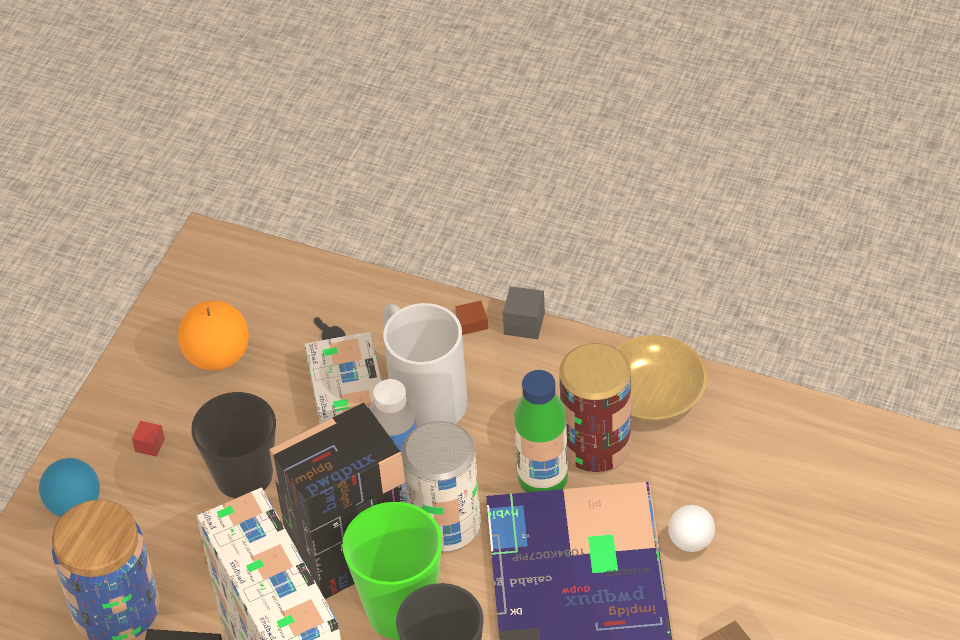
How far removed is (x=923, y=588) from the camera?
2.25m

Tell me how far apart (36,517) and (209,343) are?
0.23 m

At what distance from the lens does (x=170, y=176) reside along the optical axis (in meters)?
3.58

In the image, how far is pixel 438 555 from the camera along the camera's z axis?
7.094ft

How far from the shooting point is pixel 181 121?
11.978 ft

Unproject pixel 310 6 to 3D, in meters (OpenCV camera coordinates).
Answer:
(-0.260, -0.481, 3.794)

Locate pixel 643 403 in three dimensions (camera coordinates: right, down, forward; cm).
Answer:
(15.8, 8.1, 239.1)

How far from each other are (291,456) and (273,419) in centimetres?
13.4

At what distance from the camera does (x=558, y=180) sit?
3.54 m

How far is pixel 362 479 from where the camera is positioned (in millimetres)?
2171

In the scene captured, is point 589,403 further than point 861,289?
No

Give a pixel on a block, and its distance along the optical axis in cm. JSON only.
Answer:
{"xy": [148, 438], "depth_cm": 236.9}

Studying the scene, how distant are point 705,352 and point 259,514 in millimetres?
1364

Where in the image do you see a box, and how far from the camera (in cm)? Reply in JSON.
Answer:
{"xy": [334, 488], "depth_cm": 215.7}

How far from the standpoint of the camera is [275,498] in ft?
7.69

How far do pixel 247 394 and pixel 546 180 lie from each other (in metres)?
1.29

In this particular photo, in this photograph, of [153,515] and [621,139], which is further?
[621,139]

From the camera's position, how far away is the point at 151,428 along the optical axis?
7.798 feet

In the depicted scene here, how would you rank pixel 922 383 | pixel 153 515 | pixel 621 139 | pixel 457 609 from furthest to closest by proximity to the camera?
pixel 621 139, pixel 922 383, pixel 153 515, pixel 457 609
